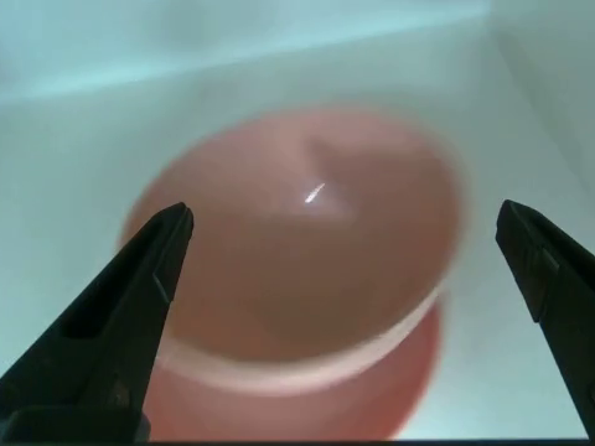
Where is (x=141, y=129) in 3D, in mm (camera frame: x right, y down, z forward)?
(-130, -78, 345)

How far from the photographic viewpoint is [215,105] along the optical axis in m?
0.35

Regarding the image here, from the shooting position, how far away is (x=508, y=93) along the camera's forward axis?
288 millimetres

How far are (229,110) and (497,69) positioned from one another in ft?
0.70

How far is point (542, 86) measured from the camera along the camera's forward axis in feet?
0.95

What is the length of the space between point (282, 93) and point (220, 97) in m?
0.06

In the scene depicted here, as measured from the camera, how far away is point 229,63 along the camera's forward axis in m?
0.39

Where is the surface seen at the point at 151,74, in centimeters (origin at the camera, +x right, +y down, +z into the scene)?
(-13.9, -14.2, 39.5)

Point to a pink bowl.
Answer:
[309,248]

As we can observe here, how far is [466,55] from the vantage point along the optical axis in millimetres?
323

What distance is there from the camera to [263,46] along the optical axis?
387 millimetres

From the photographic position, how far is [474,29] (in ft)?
1.11

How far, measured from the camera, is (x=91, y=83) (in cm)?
39.7

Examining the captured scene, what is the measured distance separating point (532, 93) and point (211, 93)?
0.26m
